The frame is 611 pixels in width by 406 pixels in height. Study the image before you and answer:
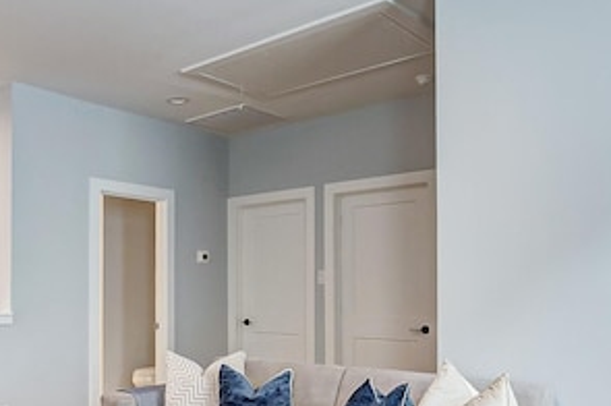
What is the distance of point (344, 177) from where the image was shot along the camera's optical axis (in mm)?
5231

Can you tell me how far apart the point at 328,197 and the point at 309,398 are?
2379mm

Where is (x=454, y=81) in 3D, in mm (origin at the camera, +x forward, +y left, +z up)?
(3158, -670, 549)

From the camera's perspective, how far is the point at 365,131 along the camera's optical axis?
17.0 ft

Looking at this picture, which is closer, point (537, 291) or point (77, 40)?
point (537, 291)

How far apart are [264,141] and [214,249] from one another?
3.49 ft

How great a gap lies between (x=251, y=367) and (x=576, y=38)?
7.08 feet

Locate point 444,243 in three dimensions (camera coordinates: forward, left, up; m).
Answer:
(3.11, -0.63, -0.20)

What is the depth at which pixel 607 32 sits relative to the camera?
110 inches

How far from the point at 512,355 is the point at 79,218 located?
128 inches

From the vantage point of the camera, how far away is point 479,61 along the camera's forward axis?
122 inches

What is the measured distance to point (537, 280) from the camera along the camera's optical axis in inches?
112

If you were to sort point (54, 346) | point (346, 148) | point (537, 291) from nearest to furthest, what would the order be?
point (537, 291), point (54, 346), point (346, 148)

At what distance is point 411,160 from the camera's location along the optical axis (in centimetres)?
490

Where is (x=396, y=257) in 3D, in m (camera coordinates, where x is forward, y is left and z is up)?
(4.94, -0.66, -0.43)

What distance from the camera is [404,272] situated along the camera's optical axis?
4.88 meters

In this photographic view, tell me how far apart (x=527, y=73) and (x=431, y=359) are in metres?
2.42

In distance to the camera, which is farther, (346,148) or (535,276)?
(346,148)

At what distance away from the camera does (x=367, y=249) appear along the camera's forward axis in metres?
5.11

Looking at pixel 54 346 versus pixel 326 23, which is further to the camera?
pixel 54 346

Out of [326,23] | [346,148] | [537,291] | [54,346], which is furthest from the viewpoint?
[346,148]

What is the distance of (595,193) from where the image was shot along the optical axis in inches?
108

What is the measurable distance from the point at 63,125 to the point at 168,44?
1359 mm
